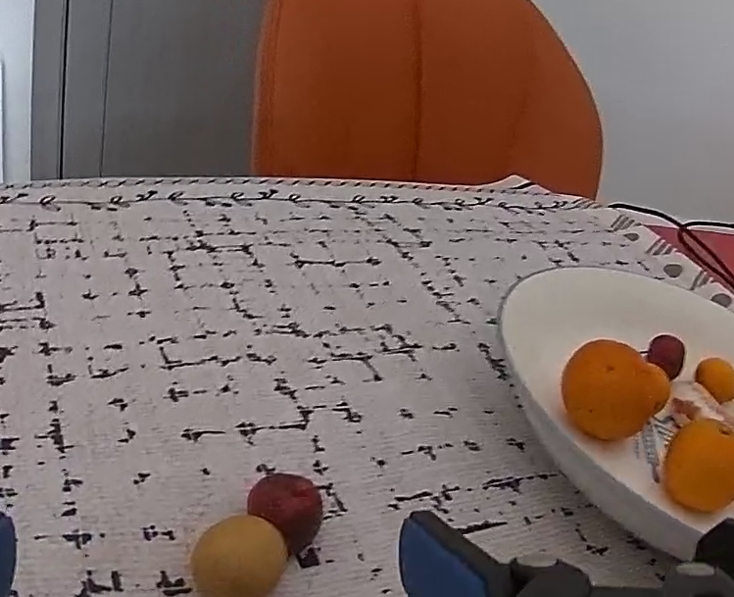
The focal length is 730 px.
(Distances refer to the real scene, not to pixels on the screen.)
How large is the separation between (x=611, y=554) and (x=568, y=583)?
0.583 feet

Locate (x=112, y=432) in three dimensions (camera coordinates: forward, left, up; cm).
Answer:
(23.9, 8.8, -4.7)

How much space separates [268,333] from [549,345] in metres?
0.13

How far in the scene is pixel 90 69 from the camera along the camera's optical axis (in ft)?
4.89

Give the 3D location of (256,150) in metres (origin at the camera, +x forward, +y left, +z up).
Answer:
(0.663, 0.100, 0.138)

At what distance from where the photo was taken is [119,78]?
153.2 centimetres

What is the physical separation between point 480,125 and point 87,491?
2.435 feet

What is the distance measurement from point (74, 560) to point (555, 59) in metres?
0.84

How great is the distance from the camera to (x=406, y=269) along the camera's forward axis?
40.3cm

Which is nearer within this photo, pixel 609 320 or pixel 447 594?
pixel 447 594

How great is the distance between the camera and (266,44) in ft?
2.16

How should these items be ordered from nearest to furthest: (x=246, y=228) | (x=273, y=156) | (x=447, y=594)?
(x=447, y=594) → (x=246, y=228) → (x=273, y=156)

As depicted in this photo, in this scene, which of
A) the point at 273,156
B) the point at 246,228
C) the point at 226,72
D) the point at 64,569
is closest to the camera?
the point at 64,569

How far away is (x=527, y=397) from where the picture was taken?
0.868 feet

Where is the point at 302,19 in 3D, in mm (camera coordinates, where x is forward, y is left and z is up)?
(676, 54, 273)

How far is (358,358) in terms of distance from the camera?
319 mm

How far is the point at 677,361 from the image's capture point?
352 mm

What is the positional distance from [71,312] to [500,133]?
2.226ft

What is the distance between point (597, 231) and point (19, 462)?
438 mm

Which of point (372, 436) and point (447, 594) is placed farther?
point (372, 436)

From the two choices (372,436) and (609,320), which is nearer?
(372,436)

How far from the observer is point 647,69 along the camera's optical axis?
114.2 centimetres

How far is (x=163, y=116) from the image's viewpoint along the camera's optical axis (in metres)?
1.62
